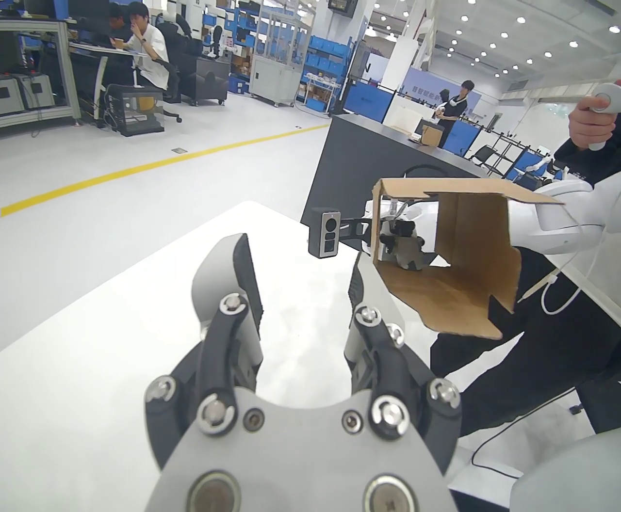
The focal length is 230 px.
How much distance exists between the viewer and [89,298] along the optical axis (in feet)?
1.21

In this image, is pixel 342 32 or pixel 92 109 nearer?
pixel 92 109

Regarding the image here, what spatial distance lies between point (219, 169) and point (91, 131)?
4.271 feet

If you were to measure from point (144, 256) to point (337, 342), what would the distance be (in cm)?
126.5

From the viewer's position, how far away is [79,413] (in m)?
0.26

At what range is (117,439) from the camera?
25.8 centimetres

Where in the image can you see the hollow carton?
[460, 280]

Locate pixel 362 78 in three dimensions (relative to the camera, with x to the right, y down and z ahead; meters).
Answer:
(1.638, -4.890, 6.107)

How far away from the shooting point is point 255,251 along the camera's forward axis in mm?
557

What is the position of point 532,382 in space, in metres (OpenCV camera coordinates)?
(0.596, 0.320, 0.549)

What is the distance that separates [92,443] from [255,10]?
7710 millimetres

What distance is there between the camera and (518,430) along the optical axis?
1.09 m

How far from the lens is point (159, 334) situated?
363mm

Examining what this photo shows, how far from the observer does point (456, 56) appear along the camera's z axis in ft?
17.25

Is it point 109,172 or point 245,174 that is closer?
point 109,172

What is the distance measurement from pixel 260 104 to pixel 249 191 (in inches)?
153.39

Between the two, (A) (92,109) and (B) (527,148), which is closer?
(A) (92,109)

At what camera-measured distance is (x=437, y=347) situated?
0.95m
